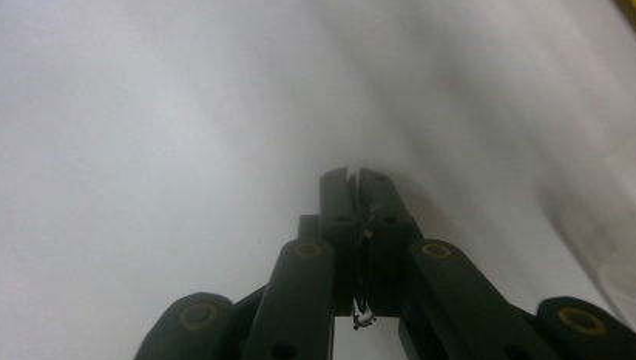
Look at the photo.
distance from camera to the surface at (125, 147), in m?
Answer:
0.125
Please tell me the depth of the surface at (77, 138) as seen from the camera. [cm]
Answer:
12.4
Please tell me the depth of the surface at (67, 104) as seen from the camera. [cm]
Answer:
12.4
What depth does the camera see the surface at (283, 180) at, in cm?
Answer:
12.5
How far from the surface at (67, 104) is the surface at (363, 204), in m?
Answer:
0.116
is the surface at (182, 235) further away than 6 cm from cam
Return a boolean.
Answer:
true
